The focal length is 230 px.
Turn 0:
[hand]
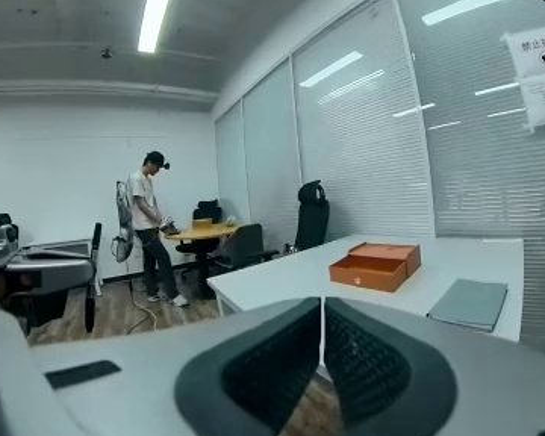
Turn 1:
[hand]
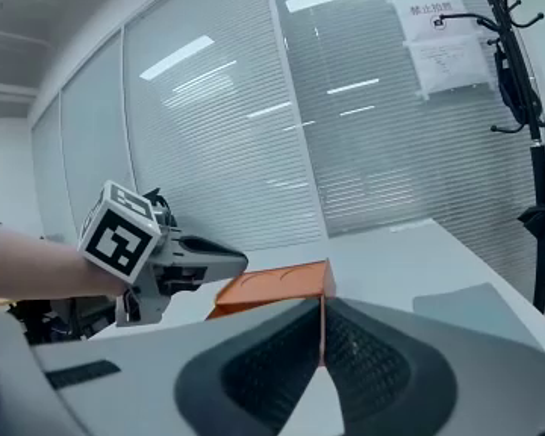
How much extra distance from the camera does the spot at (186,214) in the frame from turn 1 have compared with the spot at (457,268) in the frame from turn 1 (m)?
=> 0.85m
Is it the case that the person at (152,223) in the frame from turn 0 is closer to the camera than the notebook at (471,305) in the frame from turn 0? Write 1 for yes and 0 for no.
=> 0
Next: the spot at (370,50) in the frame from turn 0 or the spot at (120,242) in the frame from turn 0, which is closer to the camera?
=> the spot at (370,50) in the frame from turn 0
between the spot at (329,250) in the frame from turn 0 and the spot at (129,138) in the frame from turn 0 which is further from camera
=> the spot at (129,138) in the frame from turn 0
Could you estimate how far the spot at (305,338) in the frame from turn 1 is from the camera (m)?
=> 0.10m
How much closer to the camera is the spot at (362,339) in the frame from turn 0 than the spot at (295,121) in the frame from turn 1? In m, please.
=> 0.83m
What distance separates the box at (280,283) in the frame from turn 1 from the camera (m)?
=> 0.52m
